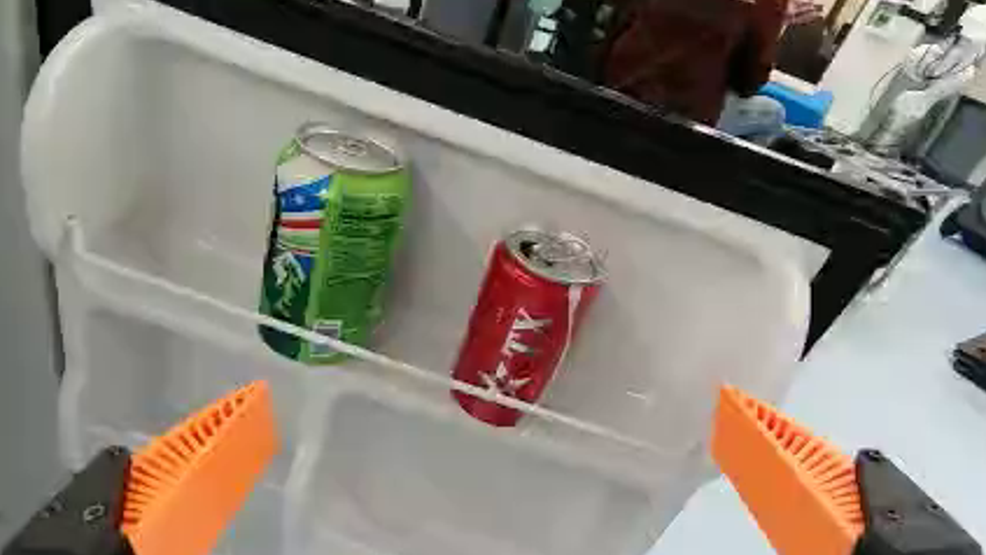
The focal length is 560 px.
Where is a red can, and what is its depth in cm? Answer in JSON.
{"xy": [525, 325], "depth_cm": 26.8}
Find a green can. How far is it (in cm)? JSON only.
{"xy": [332, 241], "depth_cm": 25.4}
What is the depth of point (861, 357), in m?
2.003
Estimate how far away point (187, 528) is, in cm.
12.9
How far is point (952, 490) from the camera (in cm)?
150.1
